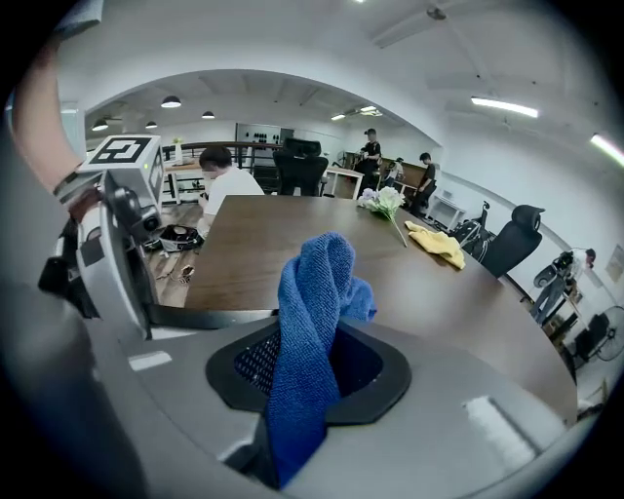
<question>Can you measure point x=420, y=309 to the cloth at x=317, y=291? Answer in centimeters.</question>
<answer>It comes to 21.2 centimeters.</answer>
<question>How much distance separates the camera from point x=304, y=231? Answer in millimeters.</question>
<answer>I'd say 329 millimeters.</answer>
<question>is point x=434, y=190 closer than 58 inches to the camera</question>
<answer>nope</answer>
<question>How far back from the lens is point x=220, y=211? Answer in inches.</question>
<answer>The camera is 13.6 inches from point x=220, y=211.</answer>
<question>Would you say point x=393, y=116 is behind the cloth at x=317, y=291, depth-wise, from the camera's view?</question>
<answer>yep</answer>
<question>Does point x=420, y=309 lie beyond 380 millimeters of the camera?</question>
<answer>nope</answer>
